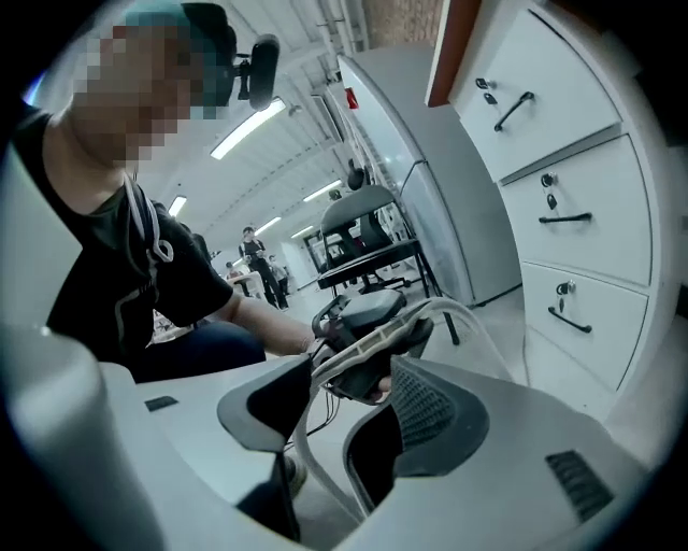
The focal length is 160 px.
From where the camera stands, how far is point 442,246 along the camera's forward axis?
2.180 feet

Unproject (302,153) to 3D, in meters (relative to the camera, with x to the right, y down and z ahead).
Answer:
(-0.957, -2.563, 2.826)

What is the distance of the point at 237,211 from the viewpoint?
11.173 feet

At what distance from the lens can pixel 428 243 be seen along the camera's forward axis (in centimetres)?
83.7

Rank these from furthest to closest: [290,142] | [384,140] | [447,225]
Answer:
[290,142] > [384,140] > [447,225]

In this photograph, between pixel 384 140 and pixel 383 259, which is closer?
pixel 383 259

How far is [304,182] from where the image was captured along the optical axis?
3.79 meters

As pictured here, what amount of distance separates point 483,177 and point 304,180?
13.596ft

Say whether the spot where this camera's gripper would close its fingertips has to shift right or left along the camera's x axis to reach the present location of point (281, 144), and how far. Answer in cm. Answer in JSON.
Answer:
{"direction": "left", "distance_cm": 122.2}

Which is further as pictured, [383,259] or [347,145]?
[347,145]

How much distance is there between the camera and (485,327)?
19.40 inches

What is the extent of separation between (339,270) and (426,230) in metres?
0.54

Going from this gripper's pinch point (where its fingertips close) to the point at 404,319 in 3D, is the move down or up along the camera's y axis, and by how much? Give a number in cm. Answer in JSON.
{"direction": "up", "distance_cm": 2.0}

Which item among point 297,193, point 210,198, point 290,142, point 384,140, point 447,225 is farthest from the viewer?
point 297,193

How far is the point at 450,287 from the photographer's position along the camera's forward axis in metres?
0.74

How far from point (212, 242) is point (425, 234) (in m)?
5.47

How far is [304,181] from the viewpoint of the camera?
12.302ft

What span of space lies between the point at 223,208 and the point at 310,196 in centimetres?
228.6

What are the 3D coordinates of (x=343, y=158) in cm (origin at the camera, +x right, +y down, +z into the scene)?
(-12.8, -286.0, 342.2)

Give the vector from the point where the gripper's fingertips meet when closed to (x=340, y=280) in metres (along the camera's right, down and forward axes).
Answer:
(-0.021, -0.041, 0.434)

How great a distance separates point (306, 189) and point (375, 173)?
3.70 metres

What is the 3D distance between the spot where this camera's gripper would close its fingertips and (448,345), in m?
0.59

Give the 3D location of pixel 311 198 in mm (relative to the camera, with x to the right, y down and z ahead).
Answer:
(-1056, -2205, 4247)

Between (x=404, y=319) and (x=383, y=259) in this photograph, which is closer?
(x=404, y=319)

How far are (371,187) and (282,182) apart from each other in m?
3.49

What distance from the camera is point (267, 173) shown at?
296.5 centimetres

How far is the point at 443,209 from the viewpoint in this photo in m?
0.56
